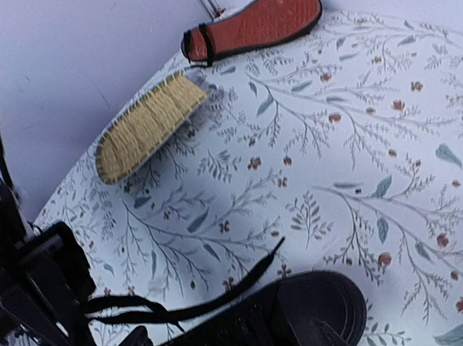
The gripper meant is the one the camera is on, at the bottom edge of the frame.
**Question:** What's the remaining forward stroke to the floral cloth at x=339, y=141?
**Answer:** 209 mm

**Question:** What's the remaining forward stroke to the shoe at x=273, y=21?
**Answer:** 399 mm

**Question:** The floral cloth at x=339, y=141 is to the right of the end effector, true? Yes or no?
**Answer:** yes

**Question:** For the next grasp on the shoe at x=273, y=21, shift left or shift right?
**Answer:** right

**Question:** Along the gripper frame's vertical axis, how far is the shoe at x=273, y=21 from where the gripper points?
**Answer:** up: 170 mm

